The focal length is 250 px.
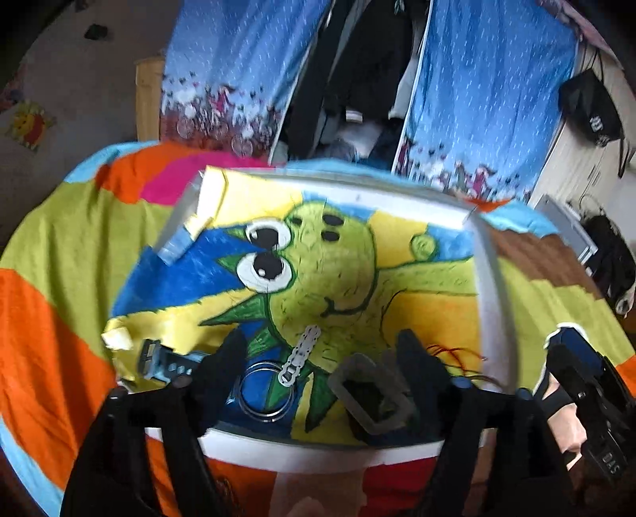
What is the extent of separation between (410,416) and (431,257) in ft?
0.556

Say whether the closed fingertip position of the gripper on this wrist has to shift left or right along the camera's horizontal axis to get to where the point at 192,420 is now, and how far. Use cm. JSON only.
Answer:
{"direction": "left", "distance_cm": 4.0}

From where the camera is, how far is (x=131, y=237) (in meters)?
0.238

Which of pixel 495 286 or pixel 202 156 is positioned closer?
pixel 495 286

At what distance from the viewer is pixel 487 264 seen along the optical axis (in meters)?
0.229

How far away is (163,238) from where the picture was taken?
0.677ft

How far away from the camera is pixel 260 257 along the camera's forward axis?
9.26 inches

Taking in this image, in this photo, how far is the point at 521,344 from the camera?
0.216 metres

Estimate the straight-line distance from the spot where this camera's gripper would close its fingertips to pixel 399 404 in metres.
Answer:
0.080

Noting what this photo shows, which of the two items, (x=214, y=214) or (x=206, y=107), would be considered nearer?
(x=214, y=214)

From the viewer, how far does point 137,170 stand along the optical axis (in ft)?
1.068

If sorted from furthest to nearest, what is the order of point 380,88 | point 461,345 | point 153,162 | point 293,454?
1. point 380,88
2. point 153,162
3. point 461,345
4. point 293,454

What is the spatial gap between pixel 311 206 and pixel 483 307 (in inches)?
8.80

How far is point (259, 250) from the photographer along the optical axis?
0.785ft

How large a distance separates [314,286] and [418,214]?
154 mm

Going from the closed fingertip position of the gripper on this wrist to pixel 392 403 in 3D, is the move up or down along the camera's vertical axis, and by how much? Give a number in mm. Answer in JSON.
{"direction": "down", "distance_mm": 58}

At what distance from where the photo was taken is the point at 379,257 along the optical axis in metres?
0.244

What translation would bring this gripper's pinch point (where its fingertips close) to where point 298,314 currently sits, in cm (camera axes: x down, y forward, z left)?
(0.6, 7.8, 1.8)

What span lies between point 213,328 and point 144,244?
0.489 ft

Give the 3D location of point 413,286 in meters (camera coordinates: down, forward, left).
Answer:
(0.018, 0.230, -0.093)

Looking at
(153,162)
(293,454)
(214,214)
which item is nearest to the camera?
(293,454)

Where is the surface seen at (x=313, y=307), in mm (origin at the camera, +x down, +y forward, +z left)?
(35, 213, 5)

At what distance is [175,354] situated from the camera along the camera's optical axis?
0.127 m

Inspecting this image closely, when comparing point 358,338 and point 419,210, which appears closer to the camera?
point 358,338

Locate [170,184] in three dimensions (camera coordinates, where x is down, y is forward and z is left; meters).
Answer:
(-0.124, 0.299, 0.221)

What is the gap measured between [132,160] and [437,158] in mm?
941

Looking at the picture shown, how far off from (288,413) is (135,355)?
13.5 cm
